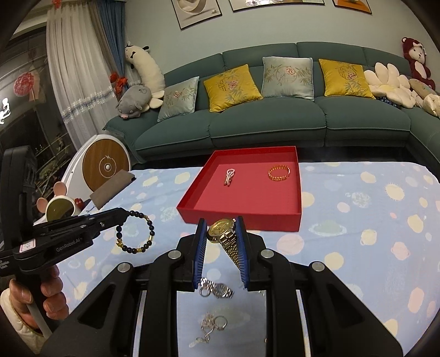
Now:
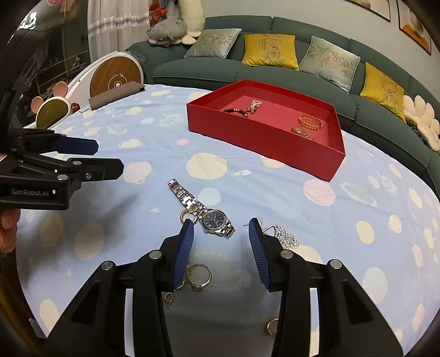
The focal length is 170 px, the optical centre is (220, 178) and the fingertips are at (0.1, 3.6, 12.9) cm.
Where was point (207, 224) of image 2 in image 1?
[216, 293]
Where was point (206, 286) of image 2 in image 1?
[225, 327]
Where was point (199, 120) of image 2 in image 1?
[189, 217]
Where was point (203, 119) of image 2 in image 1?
[192, 216]
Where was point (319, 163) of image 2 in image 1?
[285, 222]
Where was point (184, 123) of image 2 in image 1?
[180, 216]
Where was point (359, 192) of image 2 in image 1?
[328, 227]
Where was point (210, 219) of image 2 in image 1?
[217, 289]
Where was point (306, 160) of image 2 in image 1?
[275, 223]
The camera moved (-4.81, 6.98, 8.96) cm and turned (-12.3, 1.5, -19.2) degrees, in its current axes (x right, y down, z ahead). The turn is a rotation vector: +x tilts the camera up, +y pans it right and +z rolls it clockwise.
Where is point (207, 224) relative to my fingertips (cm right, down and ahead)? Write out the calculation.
In image 1: (216, 293)
Lens distortion: too large to triangulate
Depth by eye: about 15.3 cm
Right of the camera: about -1.2 cm
Down from the camera: about 4.3 cm
Offset = (right, down, depth) - fingertips = (-1.2, 4.3, 15.3) - (0.1, 3.6, 12.9) = (-1.3, 0.7, 2.4) cm
Between the fingers? no
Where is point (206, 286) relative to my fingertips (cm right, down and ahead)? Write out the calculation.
In image 1: (225, 327)
Lens distortion: too large to triangulate
Depth by eye: about 11.5 cm
Right of the camera: about -1.1 cm
Down from the camera: about 8.6 cm
Offset = (right, down, depth) - fingertips = (-1.1, 8.6, 11.5) - (0.1, 3.6, 12.9) = (-1.2, 5.0, -1.4) cm
Between the fingers? no
